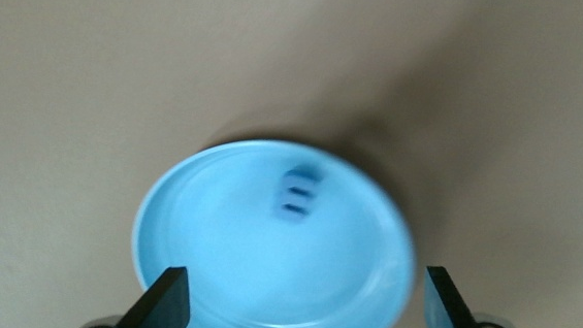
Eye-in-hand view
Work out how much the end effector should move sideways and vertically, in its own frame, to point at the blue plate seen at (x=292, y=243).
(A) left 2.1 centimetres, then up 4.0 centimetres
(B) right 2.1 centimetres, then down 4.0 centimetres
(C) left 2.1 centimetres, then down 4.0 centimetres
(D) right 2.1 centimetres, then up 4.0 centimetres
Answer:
C
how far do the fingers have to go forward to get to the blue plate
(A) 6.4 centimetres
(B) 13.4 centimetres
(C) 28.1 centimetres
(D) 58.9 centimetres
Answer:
B
